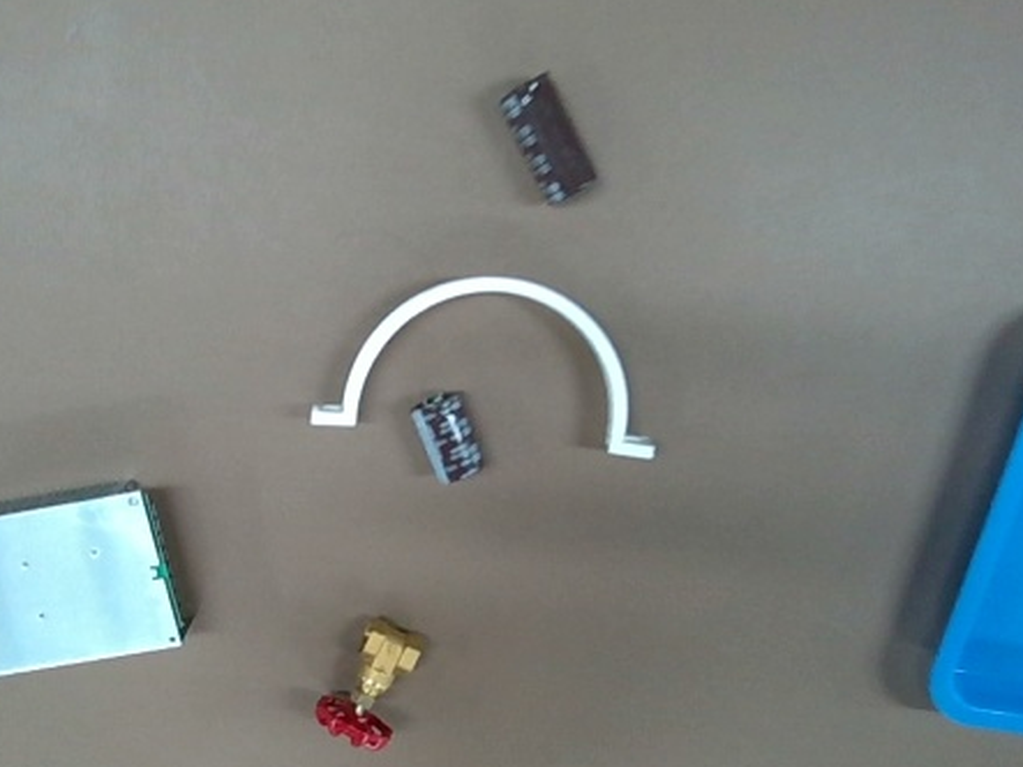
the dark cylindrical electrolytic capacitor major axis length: 62 millimetres.
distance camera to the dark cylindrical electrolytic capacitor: 466 millimetres.
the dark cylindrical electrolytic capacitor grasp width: 30 millimetres.
